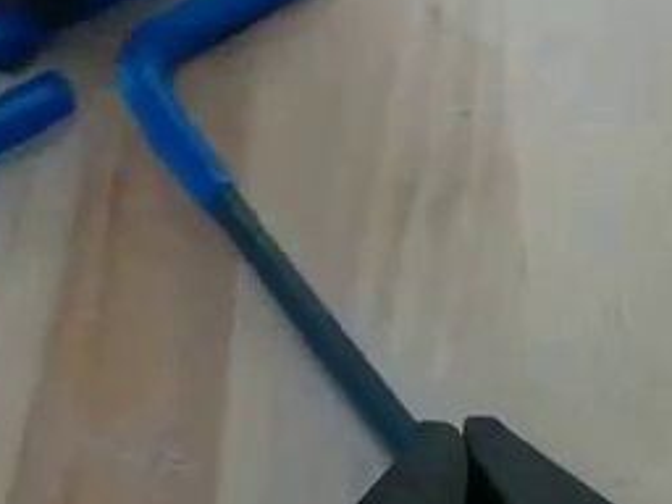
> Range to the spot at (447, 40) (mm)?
158 millimetres
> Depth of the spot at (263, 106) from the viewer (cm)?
15.6 centimetres
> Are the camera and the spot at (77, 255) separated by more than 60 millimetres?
Yep
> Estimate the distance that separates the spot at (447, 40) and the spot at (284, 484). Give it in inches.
3.3 inches
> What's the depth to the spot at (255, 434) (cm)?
12.8 centimetres
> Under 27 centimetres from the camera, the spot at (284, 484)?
Yep
